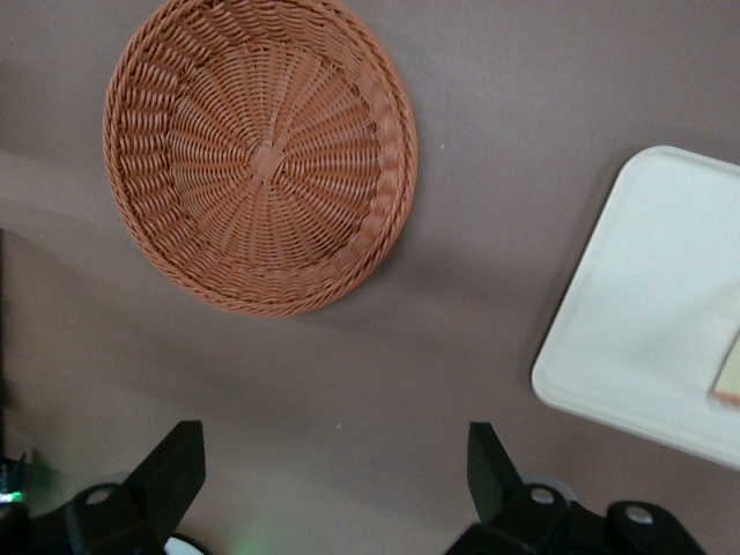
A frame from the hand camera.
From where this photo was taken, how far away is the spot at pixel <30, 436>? roughly 60.1 centimeters
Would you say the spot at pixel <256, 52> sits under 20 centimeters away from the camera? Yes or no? no
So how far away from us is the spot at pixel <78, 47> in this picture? roughly 45.2 centimeters
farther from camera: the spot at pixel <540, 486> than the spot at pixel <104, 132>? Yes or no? no
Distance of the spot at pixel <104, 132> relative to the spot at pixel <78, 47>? roughly 12.0 centimeters
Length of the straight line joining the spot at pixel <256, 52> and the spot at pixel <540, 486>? roughly 43.1 centimeters
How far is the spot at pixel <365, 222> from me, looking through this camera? roughly 43.0 centimeters
